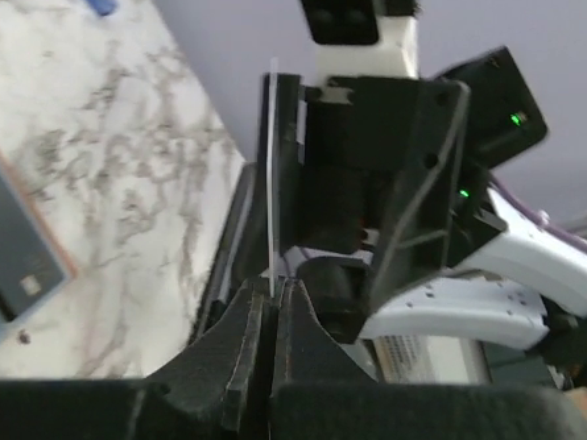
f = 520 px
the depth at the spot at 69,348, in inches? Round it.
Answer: 14 inches
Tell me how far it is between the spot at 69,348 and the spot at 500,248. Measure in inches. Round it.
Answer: 13 inches
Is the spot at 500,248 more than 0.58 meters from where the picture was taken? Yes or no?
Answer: No
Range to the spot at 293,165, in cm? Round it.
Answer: 28 centimeters
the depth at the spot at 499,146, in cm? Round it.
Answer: 34 centimeters
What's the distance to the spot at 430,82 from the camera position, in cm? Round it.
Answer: 25 centimeters
